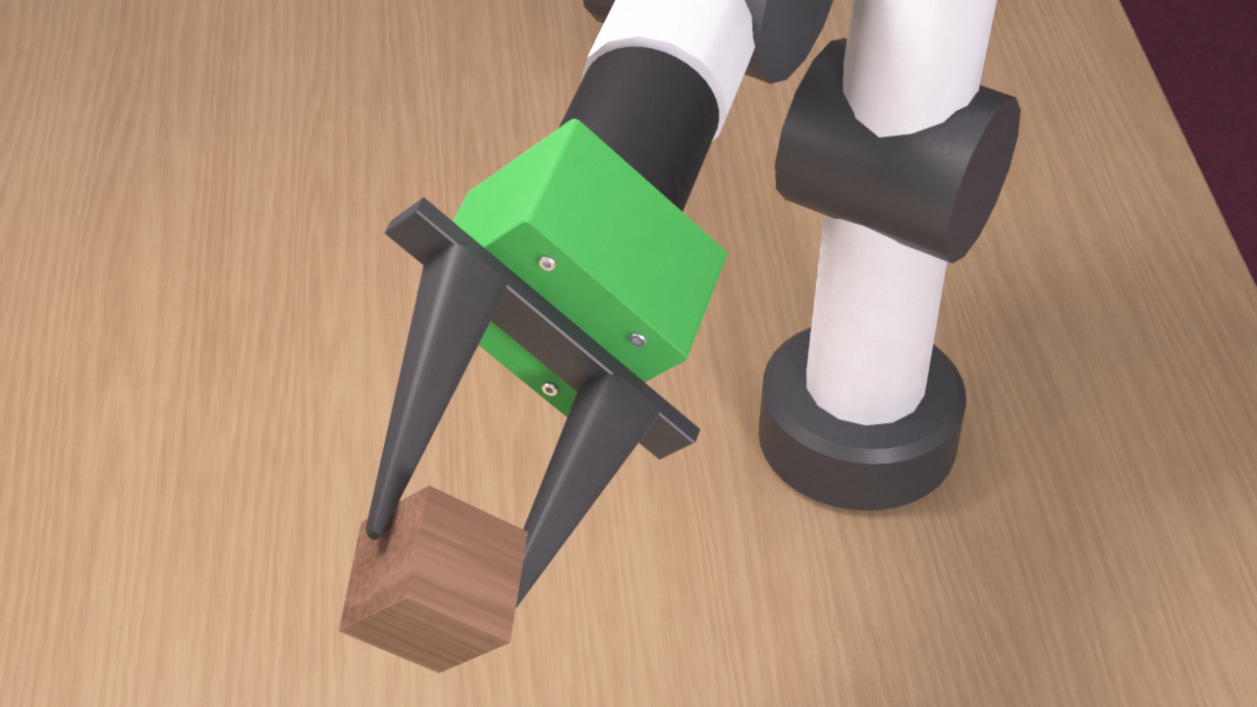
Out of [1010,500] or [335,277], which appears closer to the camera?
[1010,500]

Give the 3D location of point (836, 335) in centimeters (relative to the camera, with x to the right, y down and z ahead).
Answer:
(7.8, -0.7, 77.3)

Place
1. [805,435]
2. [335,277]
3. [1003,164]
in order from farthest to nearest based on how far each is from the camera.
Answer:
[335,277] > [805,435] > [1003,164]

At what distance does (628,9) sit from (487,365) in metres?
0.265

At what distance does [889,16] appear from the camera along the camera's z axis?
0.676 metres

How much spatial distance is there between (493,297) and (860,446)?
0.899 ft

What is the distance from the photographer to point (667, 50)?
0.620 metres

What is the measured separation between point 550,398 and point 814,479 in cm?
23.0

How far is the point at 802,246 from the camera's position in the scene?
3.035 ft

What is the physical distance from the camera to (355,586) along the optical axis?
1.684 feet

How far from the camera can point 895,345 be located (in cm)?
76.8

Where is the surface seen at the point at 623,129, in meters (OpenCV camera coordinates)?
(-0.002, -0.065, 0.594)

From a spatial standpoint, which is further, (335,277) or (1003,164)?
(335,277)

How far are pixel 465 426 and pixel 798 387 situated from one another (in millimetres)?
138

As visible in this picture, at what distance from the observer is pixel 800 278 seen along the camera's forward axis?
910mm

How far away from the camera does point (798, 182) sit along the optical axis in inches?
28.55

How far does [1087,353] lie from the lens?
0.878m

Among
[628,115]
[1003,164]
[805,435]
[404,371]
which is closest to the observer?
[404,371]

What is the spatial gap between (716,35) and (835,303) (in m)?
0.165

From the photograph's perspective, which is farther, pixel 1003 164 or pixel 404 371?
pixel 1003 164

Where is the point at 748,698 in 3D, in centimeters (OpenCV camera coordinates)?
(4.4, 12.5, 74.5)

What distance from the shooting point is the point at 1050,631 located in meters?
0.770

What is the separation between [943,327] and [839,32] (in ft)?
0.722
